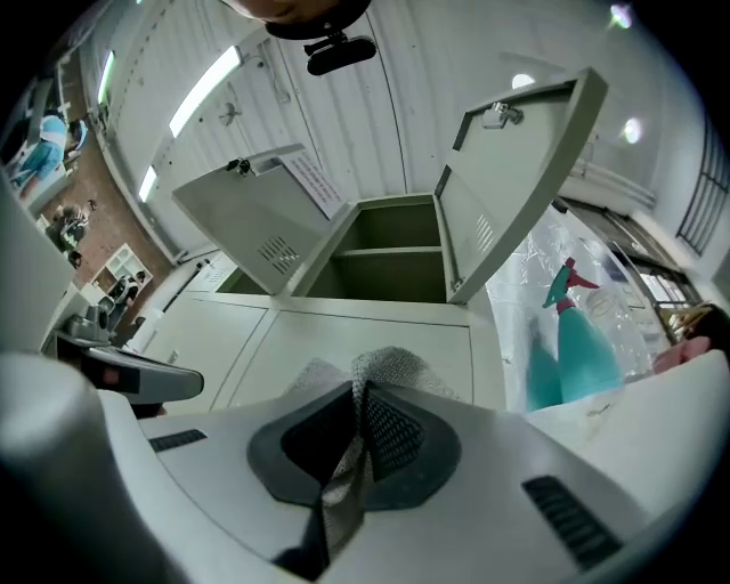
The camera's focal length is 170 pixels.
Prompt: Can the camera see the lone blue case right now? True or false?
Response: false

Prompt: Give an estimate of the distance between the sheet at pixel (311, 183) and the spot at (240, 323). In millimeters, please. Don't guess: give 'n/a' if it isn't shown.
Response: 398

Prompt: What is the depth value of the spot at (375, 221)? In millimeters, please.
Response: 560

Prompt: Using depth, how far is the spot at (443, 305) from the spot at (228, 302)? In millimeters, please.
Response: 396

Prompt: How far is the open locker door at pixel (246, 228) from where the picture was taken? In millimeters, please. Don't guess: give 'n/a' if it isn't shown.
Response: 260

